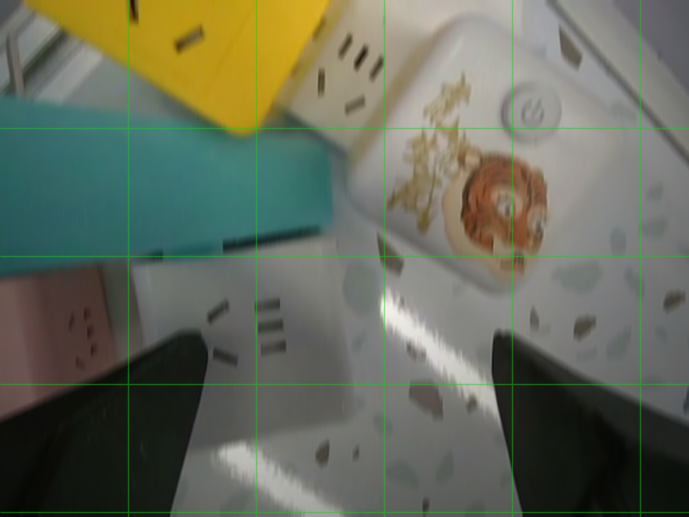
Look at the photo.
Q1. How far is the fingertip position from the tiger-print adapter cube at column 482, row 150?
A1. 64 mm

